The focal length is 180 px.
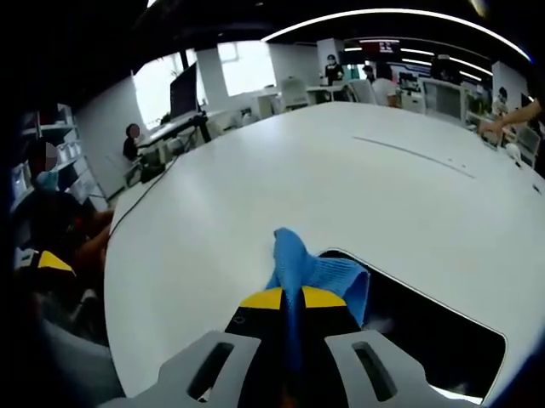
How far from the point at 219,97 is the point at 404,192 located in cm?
513.4

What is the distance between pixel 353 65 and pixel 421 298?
4.243 meters

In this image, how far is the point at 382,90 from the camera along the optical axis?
1403 mm

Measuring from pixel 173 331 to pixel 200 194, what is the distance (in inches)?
8.86

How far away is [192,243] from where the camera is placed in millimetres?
194

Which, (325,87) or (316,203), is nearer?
(316,203)

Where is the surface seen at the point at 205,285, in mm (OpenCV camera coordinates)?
(-73, 73, 148)

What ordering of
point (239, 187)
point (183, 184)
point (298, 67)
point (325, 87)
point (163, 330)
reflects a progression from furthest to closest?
1. point (298, 67)
2. point (325, 87)
3. point (183, 184)
4. point (239, 187)
5. point (163, 330)

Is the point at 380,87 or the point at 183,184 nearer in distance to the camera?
the point at 183,184

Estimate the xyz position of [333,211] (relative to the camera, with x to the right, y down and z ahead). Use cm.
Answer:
(5.7, 0.4, 19.8)

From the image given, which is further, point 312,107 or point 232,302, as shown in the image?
point 312,107

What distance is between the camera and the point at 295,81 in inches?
114.47

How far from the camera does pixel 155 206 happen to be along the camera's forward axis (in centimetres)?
29.1

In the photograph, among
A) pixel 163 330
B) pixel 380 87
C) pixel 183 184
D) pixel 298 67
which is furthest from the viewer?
pixel 298 67

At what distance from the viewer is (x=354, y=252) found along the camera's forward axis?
0.151 meters

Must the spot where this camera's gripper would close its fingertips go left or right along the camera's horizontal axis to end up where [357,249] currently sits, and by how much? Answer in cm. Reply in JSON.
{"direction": "right", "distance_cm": 5.7}

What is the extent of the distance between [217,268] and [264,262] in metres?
0.048

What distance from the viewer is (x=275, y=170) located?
0.300 m

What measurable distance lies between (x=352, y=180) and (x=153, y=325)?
30.0 cm

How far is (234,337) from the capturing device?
0.176 ft

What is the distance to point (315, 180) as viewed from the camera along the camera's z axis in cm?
25.5

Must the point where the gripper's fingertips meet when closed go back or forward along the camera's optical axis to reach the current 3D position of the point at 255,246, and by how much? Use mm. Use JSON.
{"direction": "forward", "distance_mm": 49}

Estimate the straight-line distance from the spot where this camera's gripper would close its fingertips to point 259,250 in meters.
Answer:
0.058

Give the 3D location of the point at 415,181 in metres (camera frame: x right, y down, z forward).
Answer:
(0.200, -0.039, 0.215)

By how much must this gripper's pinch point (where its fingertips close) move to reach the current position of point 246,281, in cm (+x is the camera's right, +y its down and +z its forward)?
(-4.3, 1.0, 1.9)

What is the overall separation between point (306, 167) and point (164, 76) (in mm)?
4963

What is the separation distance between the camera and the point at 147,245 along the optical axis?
20.5 cm
